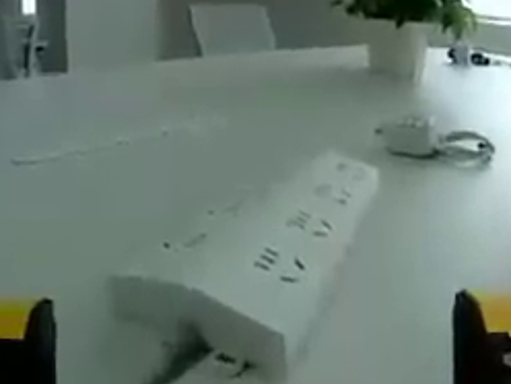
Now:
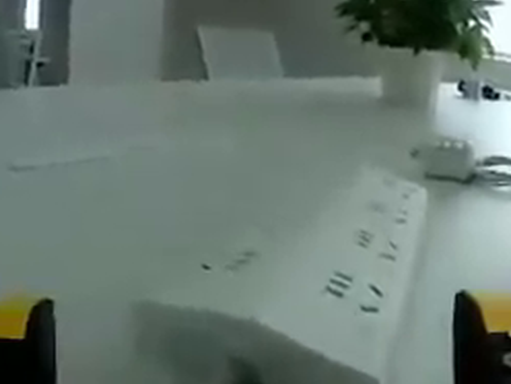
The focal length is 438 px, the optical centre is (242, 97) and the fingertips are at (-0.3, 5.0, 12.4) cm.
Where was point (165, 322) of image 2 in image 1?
[131, 291]
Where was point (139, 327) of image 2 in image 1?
[111, 295]
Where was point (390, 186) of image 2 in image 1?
[342, 168]
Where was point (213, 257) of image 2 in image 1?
[176, 236]
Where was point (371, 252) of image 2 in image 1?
[307, 231]
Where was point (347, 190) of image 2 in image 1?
[303, 172]
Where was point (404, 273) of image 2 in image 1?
[339, 249]
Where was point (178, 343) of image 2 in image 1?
[140, 307]
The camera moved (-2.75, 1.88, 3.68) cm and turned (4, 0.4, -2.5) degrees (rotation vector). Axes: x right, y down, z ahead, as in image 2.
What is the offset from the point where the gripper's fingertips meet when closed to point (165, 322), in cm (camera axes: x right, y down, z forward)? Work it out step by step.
Same point in image 1: (131, 291)
Lens distortion: too large to triangulate
Estimated depth ≈ 13.4 cm
Right of the camera ≈ -2.6 cm
Down from the camera ≈ 7.7 cm
From the fingertips = (right, down, depth) - fingertips = (-2.6, 7.7, 13.4) - (-0.3, 5.0, 12.4) = (-2.3, 2.7, 1.0) cm
Between the fingers? no
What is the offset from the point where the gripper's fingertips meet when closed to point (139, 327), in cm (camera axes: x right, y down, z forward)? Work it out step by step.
Same point in image 1: (111, 295)
Lens distortion: too large to triangulate
Estimated depth ≈ 13.9 cm
Right of the camera ≈ -3.7 cm
Down from the camera ≈ 8.3 cm
From the fingertips = (right, down, depth) - fingertips = (-3.7, 8.3, 13.9) - (-0.3, 5.0, 12.4) = (-3.4, 3.3, 1.5) cm
Between the fingers? no
